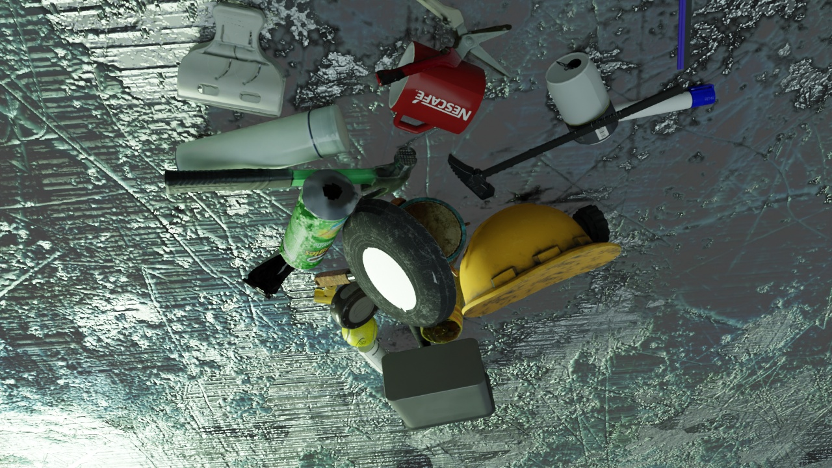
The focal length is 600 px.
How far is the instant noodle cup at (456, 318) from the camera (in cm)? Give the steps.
Edge pixels: (458, 270), (424, 339)
Physical span parallel to the image plane ≈ 13.2 cm
Apparent span = √((458 − 424)² + (339 − 270)²) = 77 px
Depth = focal length × physical span ÷ apparent span = 600 × 13.2 ÷ 77 = 102.9 cm
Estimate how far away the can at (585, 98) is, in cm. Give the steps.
Edge pixels: (564, 55), (598, 142)
Physical span parallel to the image plane ≈ 12.3 cm
Apparent span = √((598 − 564)² + (142 − 55)²) = 93 px
Depth = focal length × physical span ÷ apparent span = 600 × 12.3 ÷ 93 = 79.4 cm
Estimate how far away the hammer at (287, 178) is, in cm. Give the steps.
Edge pixels: (166, 191), (415, 165)
Physical span parallel to the image plane ≈ 33.7 cm
Apparent span = √((415 − 166)² + (191 − 165)²) = 250 px
Depth = focal length × physical span ÷ apparent span = 600 × 33.7 ÷ 250 = 80.9 cm
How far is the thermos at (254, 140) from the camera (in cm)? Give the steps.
Edge pixels: (177, 169), (346, 126)
Physical span parallel to the image plane ≈ 23.6 cm
Apparent span = √((346 − 177)² + (169 − 126)²) = 174 px
Depth = focal length × physical span ÷ apparent span = 600 × 23.6 ÷ 174 = 81.4 cm
